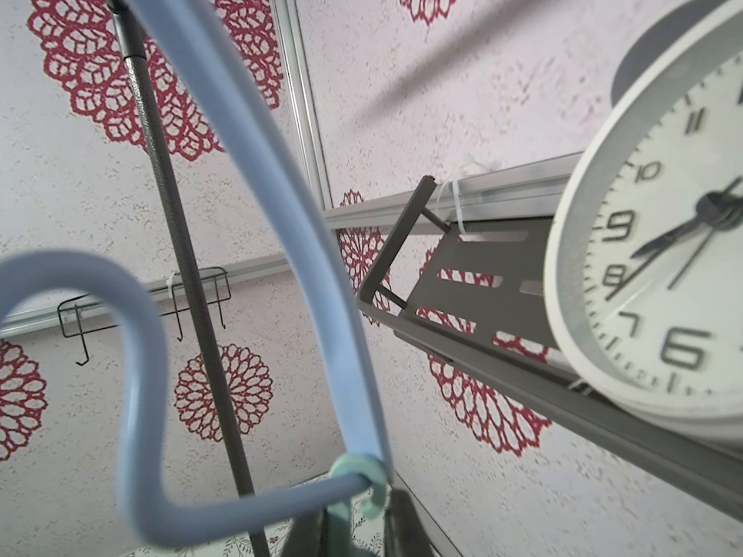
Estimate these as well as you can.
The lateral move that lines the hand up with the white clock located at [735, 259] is 3.4 inches to the right.
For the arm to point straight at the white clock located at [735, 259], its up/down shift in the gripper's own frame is 2.1 inches up.
